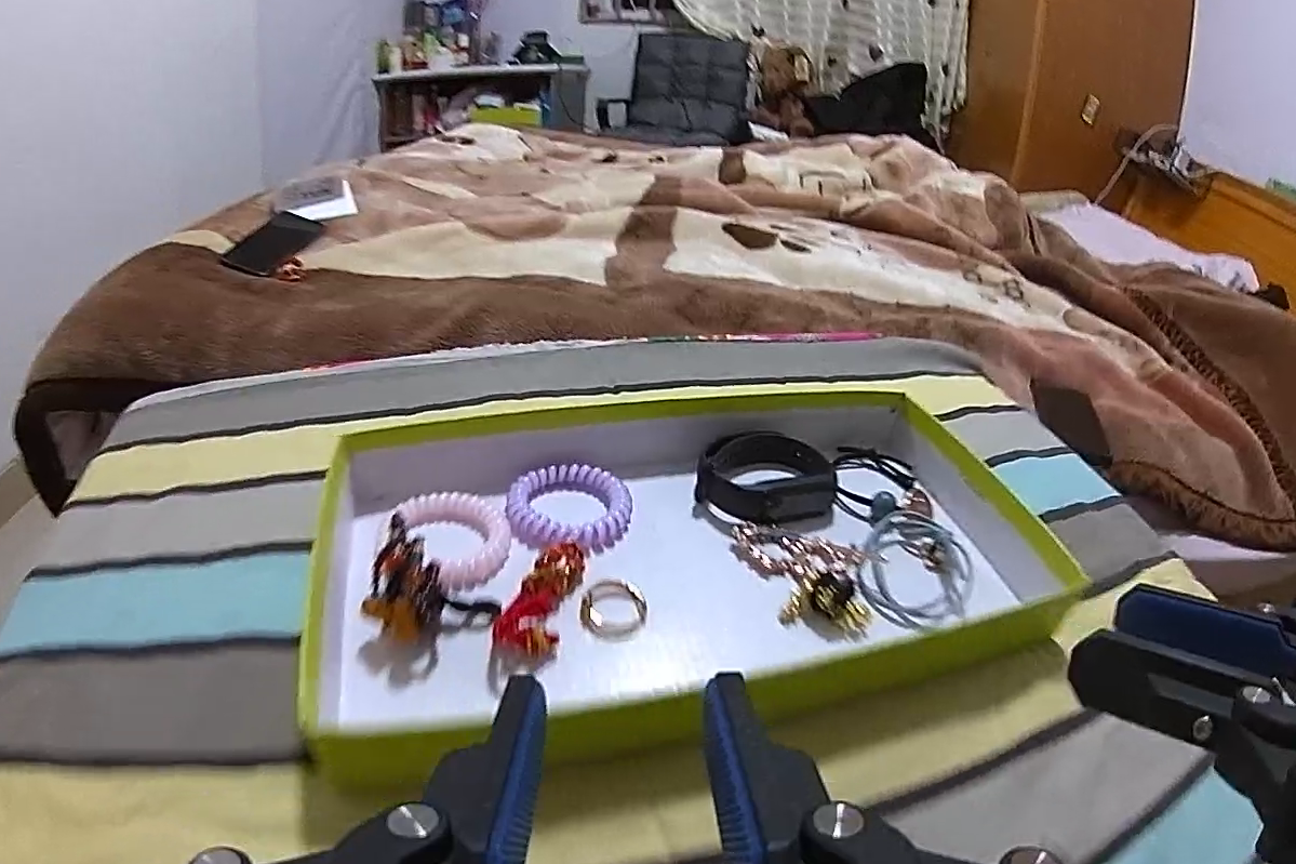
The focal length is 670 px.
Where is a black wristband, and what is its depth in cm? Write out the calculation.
Pixel: (806, 494)
Edges: (696, 478), (834, 478)
Size in the image = 834 - 696 = 138 px
Physical size ~ 6.1 cm
Depth = focal length * physical size / size in the image = 670 * 6.1 / 138 = 29.6 cm
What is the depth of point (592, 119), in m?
2.199
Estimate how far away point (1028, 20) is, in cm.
124.9
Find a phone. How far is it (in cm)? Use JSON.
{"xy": [279, 240], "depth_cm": 71.4}
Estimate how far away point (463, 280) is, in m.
0.673
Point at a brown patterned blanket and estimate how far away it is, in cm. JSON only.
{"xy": [603, 265], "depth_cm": 72.6}
